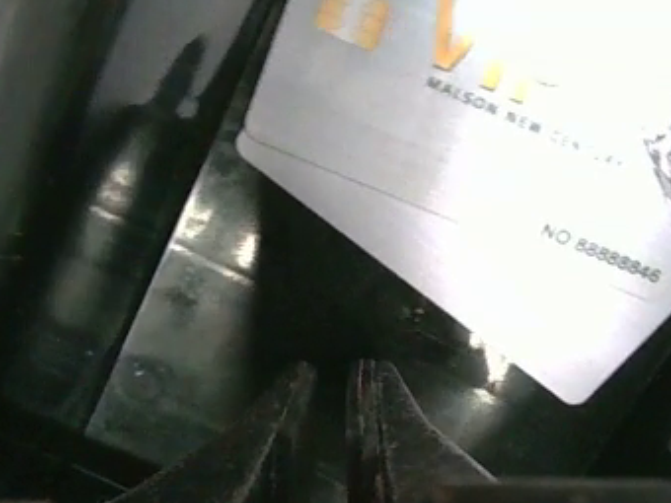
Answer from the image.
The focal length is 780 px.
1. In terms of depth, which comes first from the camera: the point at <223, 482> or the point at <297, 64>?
Depth-wise, of the point at <223, 482> and the point at <297, 64>, the nearer is the point at <223, 482>.
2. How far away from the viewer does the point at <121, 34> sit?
By my estimate, the point at <121, 34> is 14 cm from the camera.
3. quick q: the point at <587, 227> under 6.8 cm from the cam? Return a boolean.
False
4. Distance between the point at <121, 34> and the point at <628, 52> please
A string stretched from the point at <121, 34> to the point at <628, 52> would measure 9 cm.
